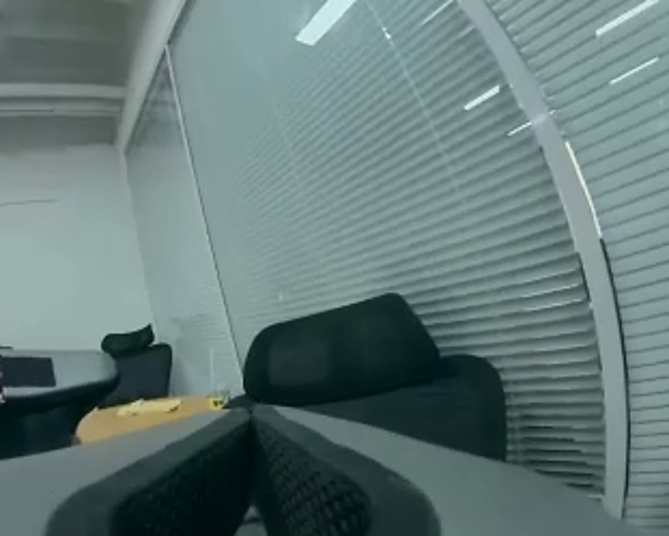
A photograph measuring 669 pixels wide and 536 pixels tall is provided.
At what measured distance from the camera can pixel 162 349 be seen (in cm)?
166.0

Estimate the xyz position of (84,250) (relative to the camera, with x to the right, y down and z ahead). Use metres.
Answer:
(-1.687, -0.097, 1.796)

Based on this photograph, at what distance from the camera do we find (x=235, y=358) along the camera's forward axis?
119.8cm

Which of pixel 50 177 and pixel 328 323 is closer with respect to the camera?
pixel 328 323

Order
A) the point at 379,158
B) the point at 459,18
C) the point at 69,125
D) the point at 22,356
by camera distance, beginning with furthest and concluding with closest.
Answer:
the point at 69,125
the point at 379,158
the point at 459,18
the point at 22,356

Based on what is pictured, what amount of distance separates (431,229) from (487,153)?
167 millimetres

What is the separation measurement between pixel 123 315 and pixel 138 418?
1.16 meters

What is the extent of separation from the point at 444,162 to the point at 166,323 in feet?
5.77

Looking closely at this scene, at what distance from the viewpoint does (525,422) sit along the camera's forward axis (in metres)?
0.54

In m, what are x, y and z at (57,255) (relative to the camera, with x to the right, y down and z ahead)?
(-1.838, -0.060, 1.673)

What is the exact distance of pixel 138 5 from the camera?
142.4cm

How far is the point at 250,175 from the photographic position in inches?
37.78

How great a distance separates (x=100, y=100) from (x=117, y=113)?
6.64 inches

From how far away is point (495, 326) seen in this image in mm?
562

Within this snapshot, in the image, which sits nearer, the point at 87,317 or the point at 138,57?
the point at 138,57

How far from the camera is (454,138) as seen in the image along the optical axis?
21.68 inches

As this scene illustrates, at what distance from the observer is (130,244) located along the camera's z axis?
1992mm

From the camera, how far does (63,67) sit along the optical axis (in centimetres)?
167.1

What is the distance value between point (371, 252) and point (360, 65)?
16.09 inches

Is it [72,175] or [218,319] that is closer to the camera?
[218,319]

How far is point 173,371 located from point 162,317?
34.4 cm

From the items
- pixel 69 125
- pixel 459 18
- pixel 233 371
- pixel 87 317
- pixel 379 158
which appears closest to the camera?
pixel 459 18

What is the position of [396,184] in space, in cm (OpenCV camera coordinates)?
(12.7, -16.6, 64.6)
